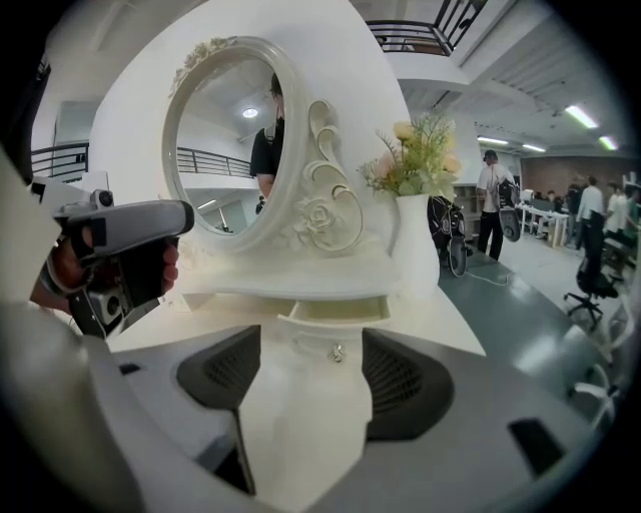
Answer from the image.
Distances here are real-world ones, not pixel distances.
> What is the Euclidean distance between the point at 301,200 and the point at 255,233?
about 0.141 metres
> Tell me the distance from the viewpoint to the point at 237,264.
about 0.416 metres
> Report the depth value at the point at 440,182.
about 0.191 metres
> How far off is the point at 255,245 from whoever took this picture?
about 0.374 metres
